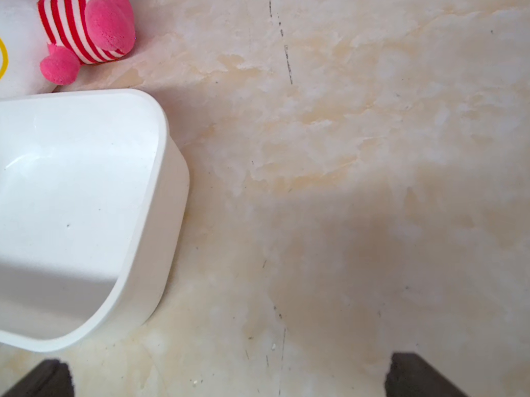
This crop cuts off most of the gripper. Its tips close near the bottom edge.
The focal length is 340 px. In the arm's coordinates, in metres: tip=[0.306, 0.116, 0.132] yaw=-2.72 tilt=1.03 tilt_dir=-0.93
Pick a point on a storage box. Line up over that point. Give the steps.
Storage box: at (157, 248)
Where the gripper would land: (295, 395)
Gap right in the image ~ -0.073 m
Gap up in the image ~ 0.075 m
Image right, in the arm's axes = (cos(yaw), sin(yaw)) = (cos(-2.72), sin(-2.72)) = (-0.912, -0.409)
Image up, in the arm's axes = (-sin(yaw), cos(yaw)) = (0.409, -0.912)
Move = gap right * image right + gap up * image up = -0.073 * (-0.912, -0.409) + 0.075 * (0.409, -0.912) = (0.097, -0.039) m
Goal = tip + move = (0.306, 0.116) + (0.097, -0.039) = (0.403, 0.077) m
Distance to move = sqrt(0.097**2 + (-0.039)**2) = 0.105 m
Lined up before the move (within 0.02 m)? 0.105 >= 0.02, so no
